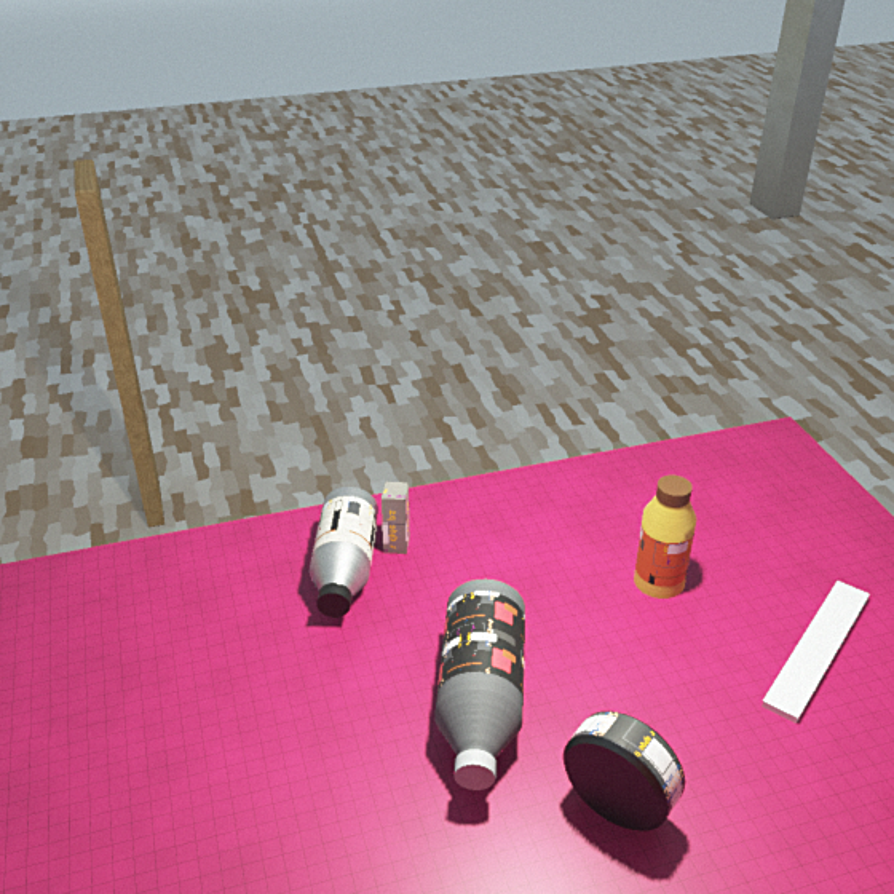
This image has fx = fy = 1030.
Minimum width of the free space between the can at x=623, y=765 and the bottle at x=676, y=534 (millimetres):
204
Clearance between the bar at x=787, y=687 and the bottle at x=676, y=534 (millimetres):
113
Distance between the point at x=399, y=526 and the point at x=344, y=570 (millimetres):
87
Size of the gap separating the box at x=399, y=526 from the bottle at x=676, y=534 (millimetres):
218
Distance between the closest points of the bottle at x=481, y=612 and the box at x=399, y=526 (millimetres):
112
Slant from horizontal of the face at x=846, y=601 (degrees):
0
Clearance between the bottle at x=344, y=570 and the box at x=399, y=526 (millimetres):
7
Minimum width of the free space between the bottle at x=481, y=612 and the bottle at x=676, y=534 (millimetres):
127
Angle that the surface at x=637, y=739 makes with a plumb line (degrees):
80
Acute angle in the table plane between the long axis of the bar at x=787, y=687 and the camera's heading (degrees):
36
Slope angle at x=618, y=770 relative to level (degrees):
90
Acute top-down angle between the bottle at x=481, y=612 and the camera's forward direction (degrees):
4
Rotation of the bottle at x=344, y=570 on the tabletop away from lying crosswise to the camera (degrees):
88
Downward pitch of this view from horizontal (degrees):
36
